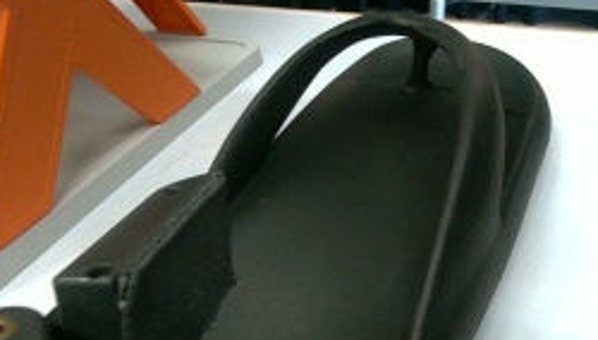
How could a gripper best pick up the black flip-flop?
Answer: Pinch one of its raised straps gently and lift it slowly.
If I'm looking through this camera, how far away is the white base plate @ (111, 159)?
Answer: About 250 mm.
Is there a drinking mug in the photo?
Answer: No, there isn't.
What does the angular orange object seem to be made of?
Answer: Plastic, by the look of it.
